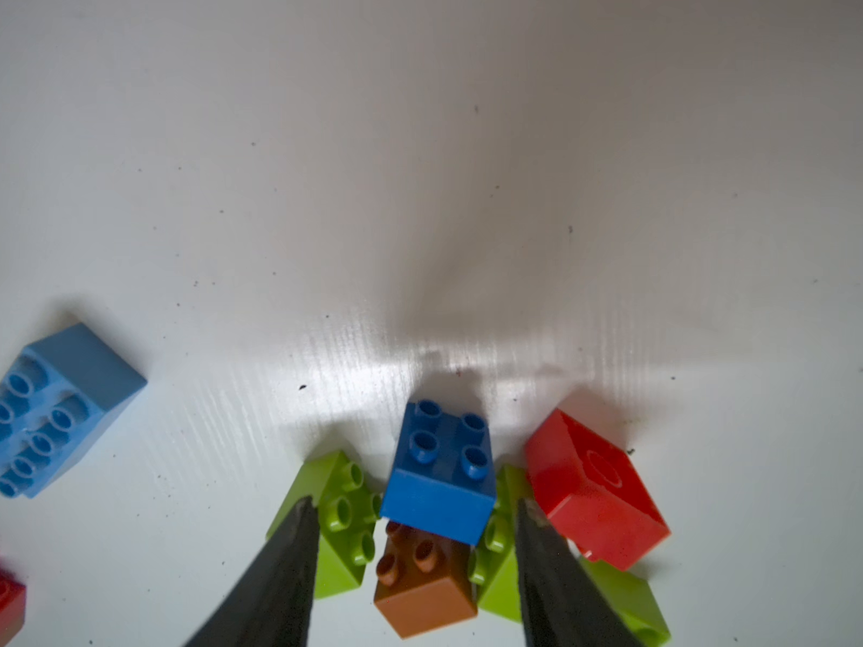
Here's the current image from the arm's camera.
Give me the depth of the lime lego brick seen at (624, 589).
14.3 centimeters, roughly.
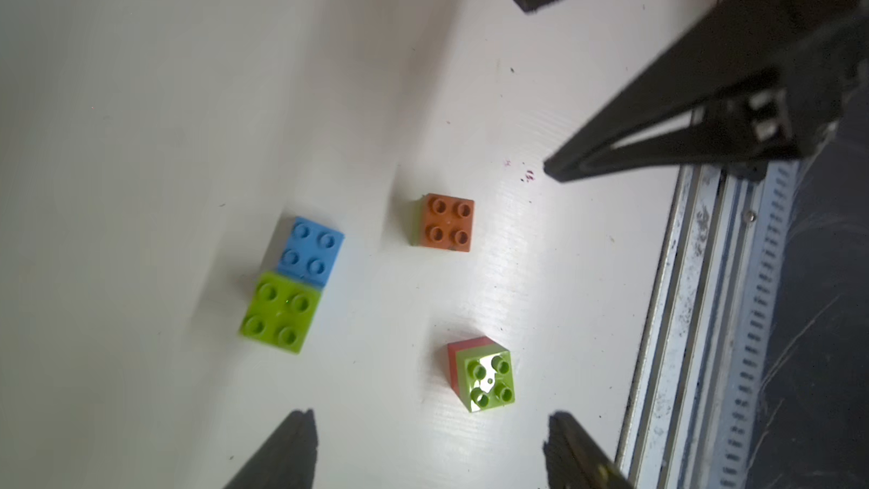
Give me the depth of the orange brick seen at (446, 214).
24.3 centimeters, roughly.
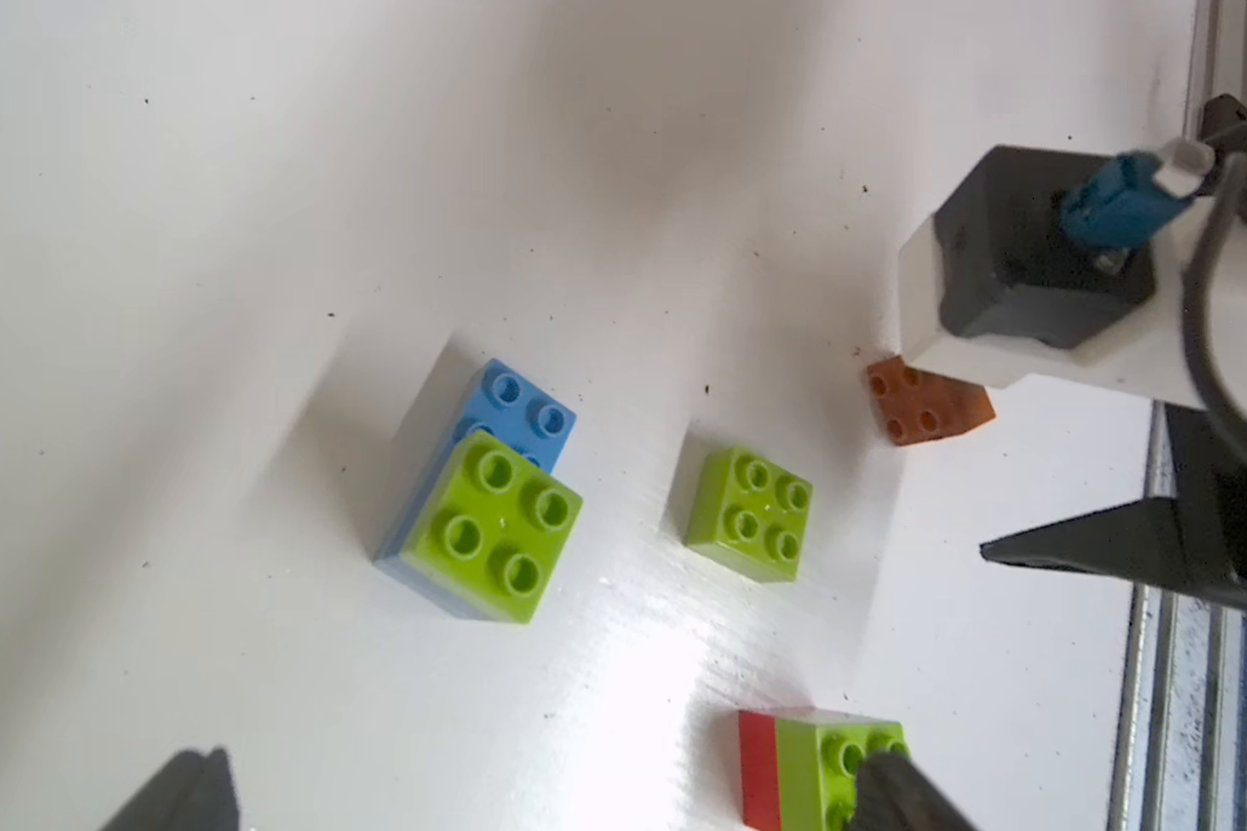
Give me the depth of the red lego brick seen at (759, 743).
25.1 centimeters, roughly.
